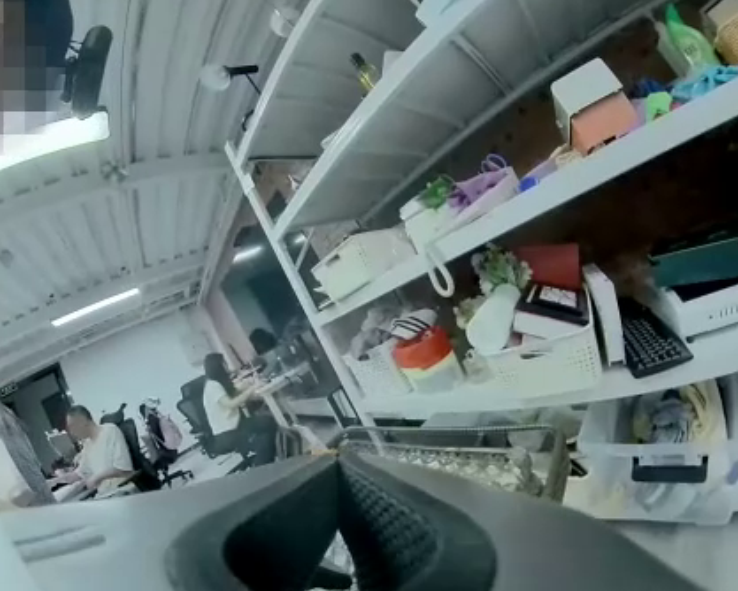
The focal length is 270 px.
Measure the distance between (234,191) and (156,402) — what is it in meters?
2.715

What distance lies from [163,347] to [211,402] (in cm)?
287.2

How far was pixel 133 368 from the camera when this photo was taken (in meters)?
3.281

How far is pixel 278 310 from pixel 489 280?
4.331ft

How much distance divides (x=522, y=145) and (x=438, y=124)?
36.0cm

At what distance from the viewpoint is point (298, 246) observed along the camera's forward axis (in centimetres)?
124.5

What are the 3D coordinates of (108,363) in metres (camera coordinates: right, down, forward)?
(-4.199, 1.022, 3.053)

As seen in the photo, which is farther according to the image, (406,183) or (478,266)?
(406,183)

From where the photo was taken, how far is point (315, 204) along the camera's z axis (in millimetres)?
1014

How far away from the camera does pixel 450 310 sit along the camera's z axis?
3.624ft

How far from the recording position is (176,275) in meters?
3.528

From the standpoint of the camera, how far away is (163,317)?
3.941 meters

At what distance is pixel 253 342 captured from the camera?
6.845 feet

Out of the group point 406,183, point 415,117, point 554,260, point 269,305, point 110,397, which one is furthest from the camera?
point 110,397

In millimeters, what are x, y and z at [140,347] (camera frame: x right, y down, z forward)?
(-3834, 813, 3490)

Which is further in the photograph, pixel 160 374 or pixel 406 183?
pixel 160 374

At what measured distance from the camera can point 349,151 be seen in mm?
783

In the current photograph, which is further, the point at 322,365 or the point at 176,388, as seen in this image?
the point at 176,388

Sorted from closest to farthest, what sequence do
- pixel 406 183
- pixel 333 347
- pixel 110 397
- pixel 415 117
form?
1. pixel 415 117
2. pixel 333 347
3. pixel 406 183
4. pixel 110 397

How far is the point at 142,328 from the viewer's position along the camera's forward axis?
363.4 cm

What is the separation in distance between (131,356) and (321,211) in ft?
14.843

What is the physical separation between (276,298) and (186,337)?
3620 millimetres

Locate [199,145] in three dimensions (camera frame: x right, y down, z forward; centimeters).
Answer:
(-144.3, -135.6, 192.5)
